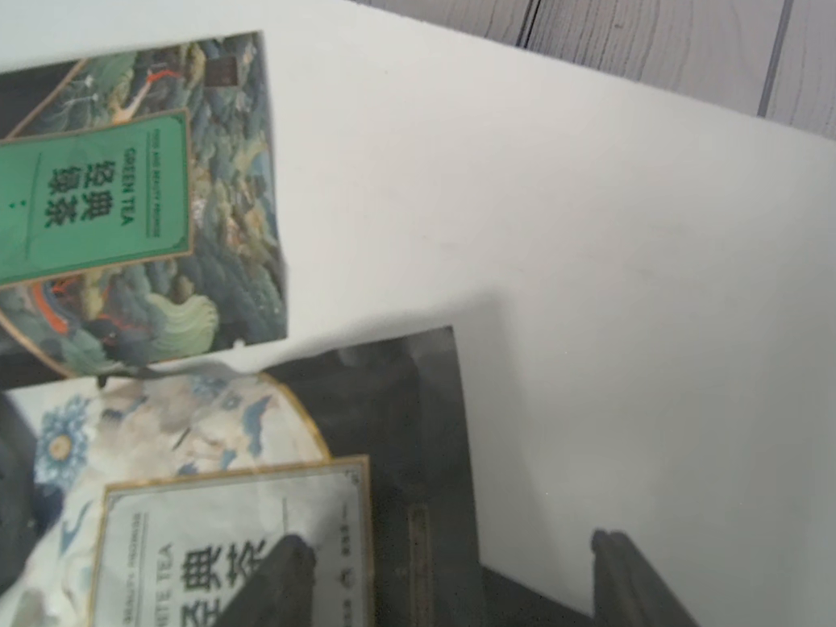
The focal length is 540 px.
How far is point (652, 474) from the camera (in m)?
0.105
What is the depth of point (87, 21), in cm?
14.9
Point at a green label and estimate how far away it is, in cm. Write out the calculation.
Position in the image: (76, 197)
Opposite edges: (60, 133), (83, 270)
Size in pixels = sqrt((83 - 60)**2 + (270 - 133)**2) = 139 px
True size ~ 3.5 cm
Distance from the camera = focal length * true size / size in pixels = 540 * 3.5 / 139 = 13.6 cm
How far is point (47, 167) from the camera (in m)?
0.130
